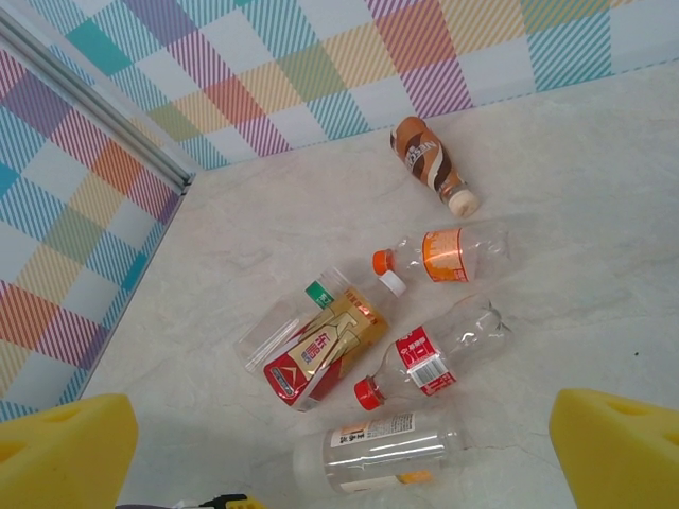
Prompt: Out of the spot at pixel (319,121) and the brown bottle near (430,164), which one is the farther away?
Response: spot at pixel (319,121)

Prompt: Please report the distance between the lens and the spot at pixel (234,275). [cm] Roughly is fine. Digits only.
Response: 68

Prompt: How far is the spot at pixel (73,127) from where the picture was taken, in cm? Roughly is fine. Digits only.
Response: 81

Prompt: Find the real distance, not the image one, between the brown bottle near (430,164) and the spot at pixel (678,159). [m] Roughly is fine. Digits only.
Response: 0.25

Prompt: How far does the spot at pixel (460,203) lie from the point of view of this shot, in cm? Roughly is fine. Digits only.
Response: 49

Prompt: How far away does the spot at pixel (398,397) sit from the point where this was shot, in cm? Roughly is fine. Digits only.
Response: 43

